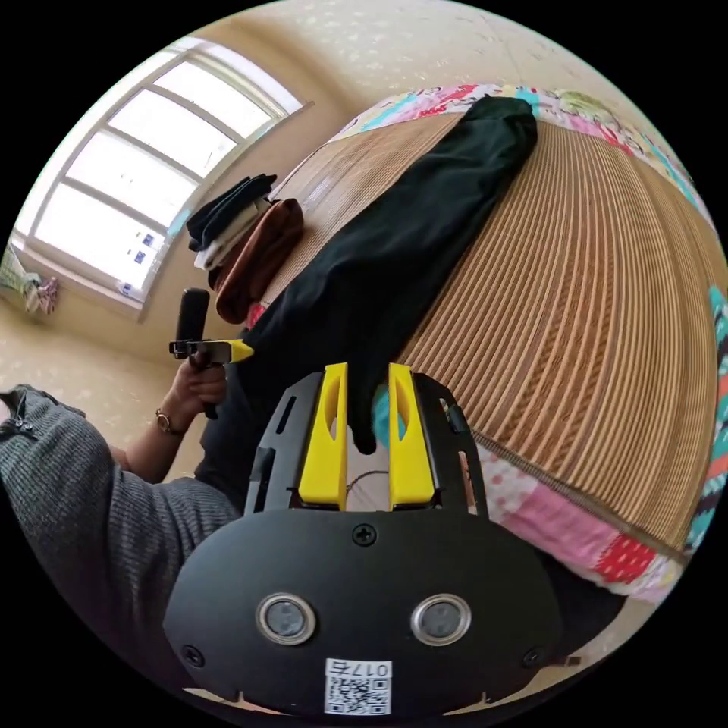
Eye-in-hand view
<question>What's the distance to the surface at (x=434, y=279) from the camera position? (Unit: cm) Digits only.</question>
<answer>21.2</answer>
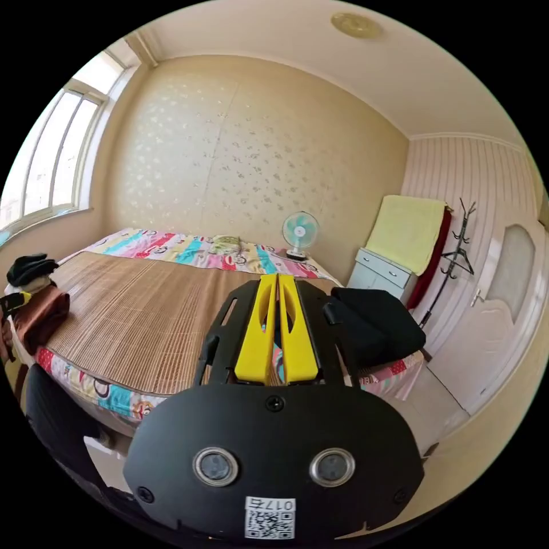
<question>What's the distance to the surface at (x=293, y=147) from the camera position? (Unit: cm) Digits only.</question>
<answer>151.7</answer>
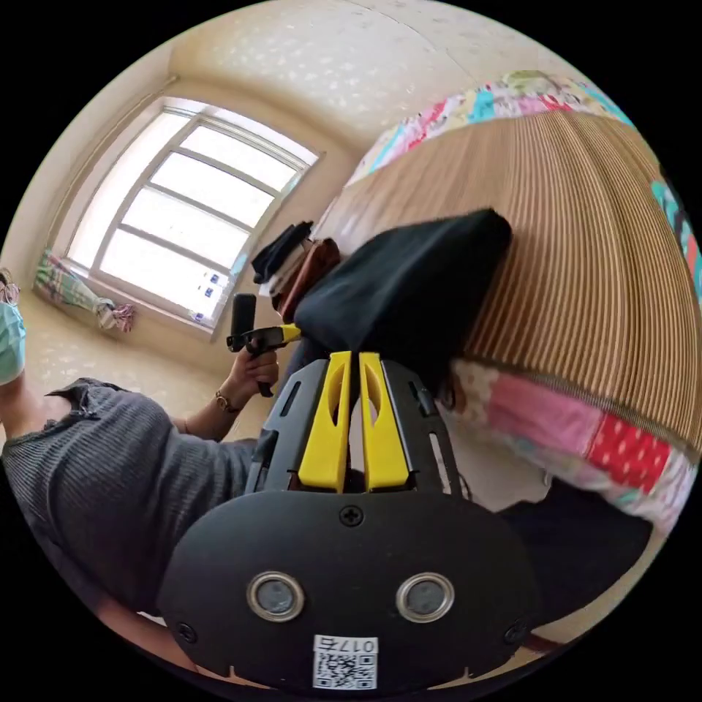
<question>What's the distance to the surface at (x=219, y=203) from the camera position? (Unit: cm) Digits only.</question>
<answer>128.7</answer>
